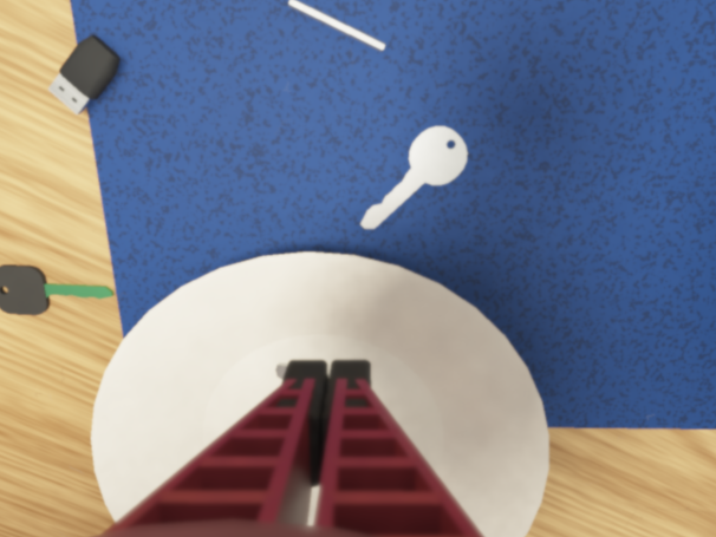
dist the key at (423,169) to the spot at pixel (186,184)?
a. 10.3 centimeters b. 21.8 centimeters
a.

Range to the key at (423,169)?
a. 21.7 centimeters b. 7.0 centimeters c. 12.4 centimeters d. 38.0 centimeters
a.

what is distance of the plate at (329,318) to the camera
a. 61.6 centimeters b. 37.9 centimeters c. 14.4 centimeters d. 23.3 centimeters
d.

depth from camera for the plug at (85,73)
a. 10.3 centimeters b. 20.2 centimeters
b.

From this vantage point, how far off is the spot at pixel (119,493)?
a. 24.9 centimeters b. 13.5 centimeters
a.

